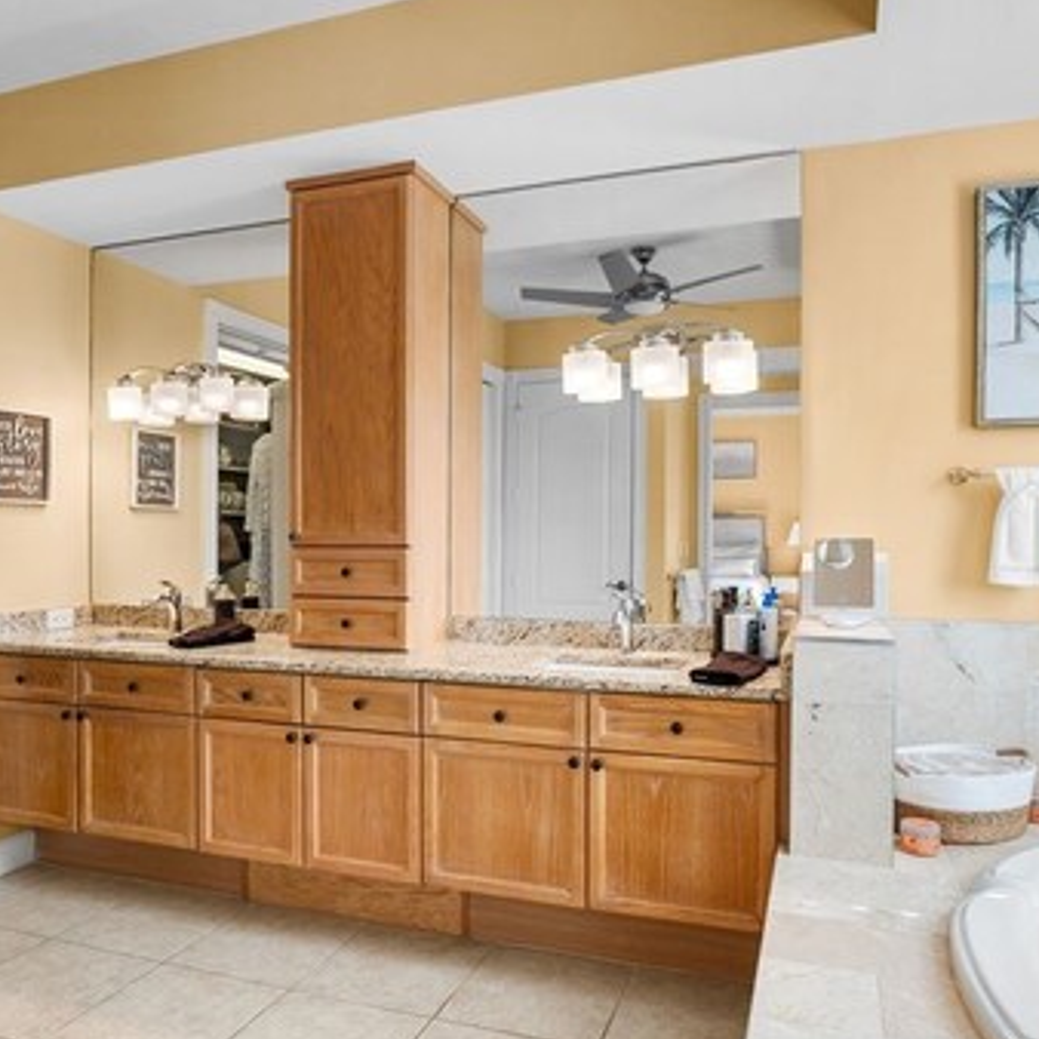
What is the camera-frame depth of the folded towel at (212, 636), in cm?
306.6
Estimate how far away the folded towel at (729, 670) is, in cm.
236.3
